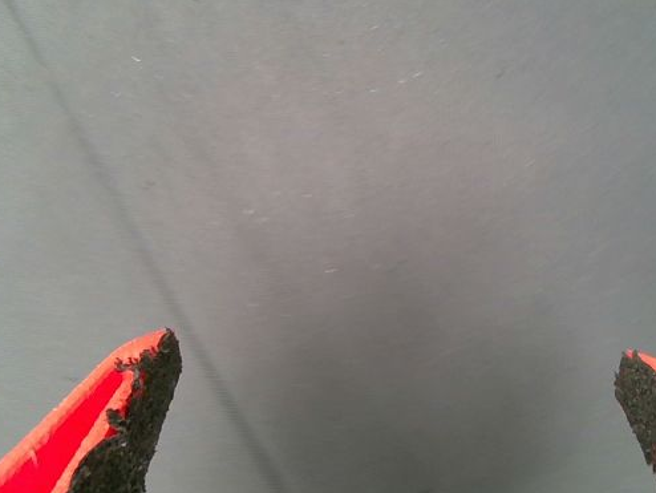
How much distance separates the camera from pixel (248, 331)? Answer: about 18.7cm
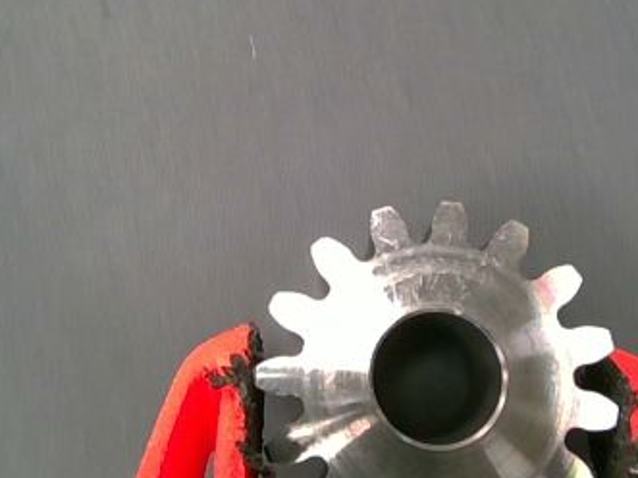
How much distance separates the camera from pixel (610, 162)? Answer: about 11.5cm
